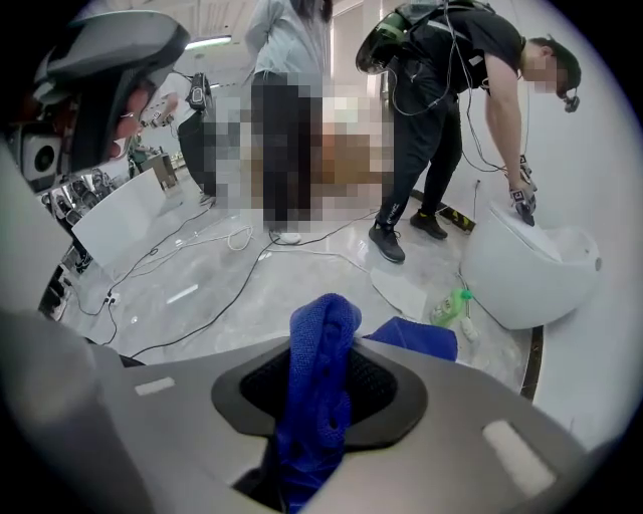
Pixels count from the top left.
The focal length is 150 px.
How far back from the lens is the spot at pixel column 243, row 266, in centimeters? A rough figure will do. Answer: About 77cm.
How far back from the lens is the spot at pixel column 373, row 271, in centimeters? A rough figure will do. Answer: About 75cm.
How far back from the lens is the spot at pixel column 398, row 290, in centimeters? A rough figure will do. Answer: About 67cm.
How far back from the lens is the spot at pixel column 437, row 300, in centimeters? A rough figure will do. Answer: About 62cm.
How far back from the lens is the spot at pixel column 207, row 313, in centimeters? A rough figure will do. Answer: About 58cm.
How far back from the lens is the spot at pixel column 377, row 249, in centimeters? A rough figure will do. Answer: About 87cm.
